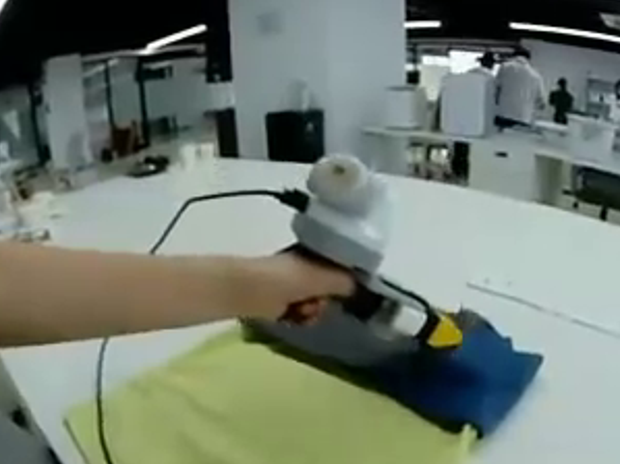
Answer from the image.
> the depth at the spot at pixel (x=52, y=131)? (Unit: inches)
208.7 inches
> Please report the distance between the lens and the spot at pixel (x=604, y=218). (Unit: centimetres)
274.4 centimetres
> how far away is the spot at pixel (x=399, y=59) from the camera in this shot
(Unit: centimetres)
341.0 centimetres
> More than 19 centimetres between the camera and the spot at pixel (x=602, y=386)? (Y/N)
Y
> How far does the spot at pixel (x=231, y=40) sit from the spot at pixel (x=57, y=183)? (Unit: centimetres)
306.1 centimetres
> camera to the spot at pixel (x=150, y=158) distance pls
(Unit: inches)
71.1 inches
